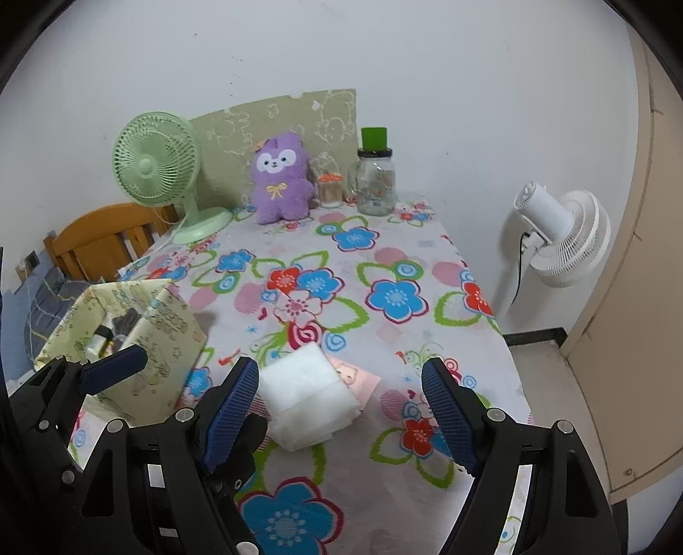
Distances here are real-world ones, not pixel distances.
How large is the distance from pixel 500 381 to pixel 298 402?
0.668 ft

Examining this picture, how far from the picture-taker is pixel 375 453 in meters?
0.191

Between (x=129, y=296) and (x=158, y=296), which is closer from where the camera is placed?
(x=158, y=296)

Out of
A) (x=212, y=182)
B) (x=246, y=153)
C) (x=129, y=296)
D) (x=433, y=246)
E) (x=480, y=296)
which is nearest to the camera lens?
(x=129, y=296)

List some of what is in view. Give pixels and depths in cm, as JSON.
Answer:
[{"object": "pink card", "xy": [361, 376], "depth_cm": 25.2}]

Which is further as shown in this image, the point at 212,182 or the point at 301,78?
the point at 212,182

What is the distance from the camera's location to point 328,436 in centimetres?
19.6

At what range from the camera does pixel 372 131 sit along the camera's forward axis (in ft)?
1.438

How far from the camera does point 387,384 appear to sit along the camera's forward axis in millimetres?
243

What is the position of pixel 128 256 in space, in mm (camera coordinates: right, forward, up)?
(-806, 761, 138)

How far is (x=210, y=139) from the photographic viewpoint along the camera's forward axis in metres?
0.550

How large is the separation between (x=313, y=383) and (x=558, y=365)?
1356 millimetres

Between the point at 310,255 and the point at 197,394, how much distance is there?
0.282 meters

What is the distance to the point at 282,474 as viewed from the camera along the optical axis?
0.179 metres

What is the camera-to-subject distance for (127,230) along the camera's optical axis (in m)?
0.669

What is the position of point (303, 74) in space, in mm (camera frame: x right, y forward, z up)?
(-84, 455, 511)

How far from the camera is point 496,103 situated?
1.483ft

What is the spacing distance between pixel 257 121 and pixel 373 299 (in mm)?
534
